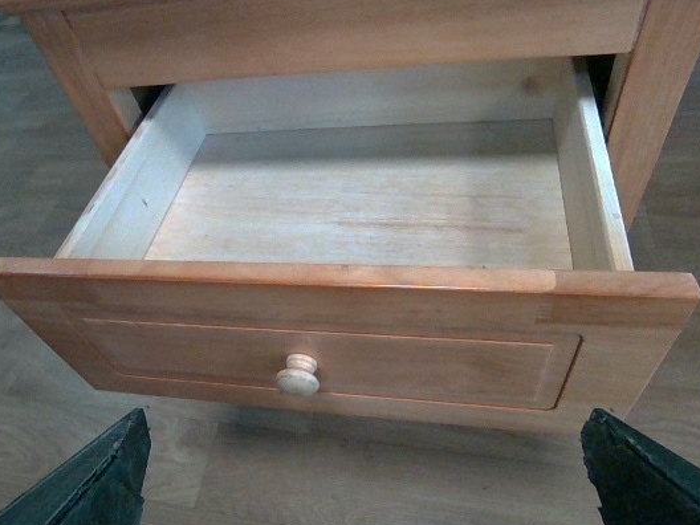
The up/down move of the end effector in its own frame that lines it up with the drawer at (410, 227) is 86 millimetres down.
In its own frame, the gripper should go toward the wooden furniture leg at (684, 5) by 203 millimetres right and 67 millimetres up.
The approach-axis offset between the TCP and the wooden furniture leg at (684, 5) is 268 millimetres.
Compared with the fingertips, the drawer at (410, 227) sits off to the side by 68 millimetres right.
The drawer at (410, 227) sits 414 millimetres from the camera.
